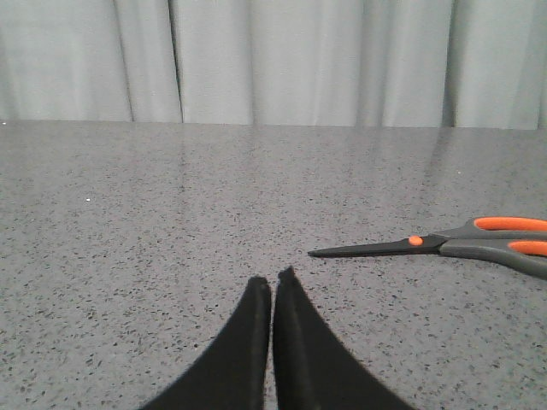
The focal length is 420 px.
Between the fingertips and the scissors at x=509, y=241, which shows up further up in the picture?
The scissors at x=509, y=241.
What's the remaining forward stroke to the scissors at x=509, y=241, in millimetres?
182 mm.
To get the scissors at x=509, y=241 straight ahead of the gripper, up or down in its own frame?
Down.
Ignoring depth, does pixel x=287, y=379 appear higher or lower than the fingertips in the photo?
Lower.
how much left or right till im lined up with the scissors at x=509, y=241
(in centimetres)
17.8 cm right.
